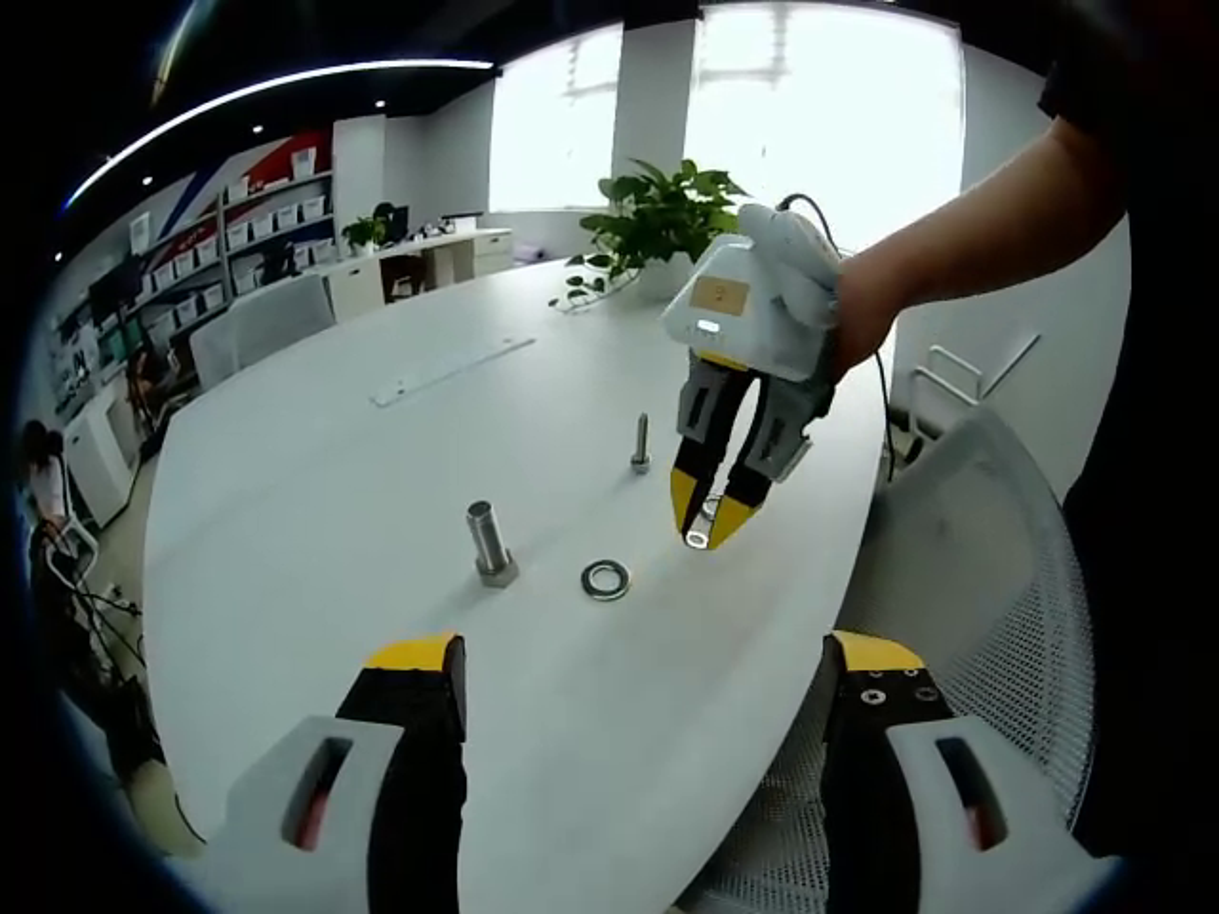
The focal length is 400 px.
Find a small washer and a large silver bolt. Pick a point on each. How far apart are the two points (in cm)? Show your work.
Small washer: pixel (612, 566), depth ≈ 29.4 cm
Large silver bolt: pixel (498, 570), depth ≈ 26.9 cm
Offset across the image ≈ 8.1 cm
Depth offset = 29.4 - 26.9 = 2.5 cm
Total distance = √(offset across the image² + depth offset²) = √(8.1² + 2.5²) = 8.5 cm
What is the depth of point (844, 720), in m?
0.067
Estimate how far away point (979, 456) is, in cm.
26.2
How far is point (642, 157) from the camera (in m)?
2.460
